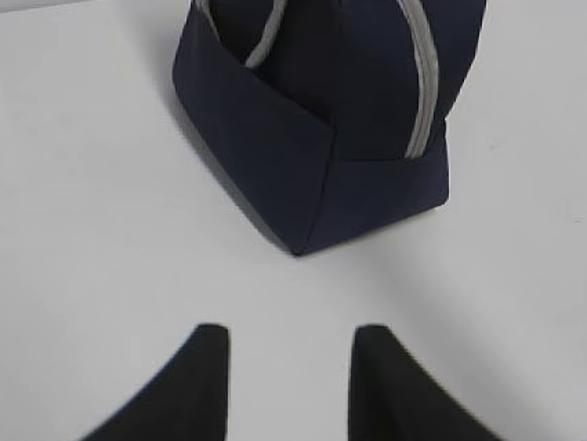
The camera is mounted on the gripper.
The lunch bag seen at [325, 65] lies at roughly 40.5 cm from the camera.
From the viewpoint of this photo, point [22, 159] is 52.4 cm away.
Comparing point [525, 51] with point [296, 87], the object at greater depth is point [525, 51].
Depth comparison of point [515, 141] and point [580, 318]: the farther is point [515, 141].
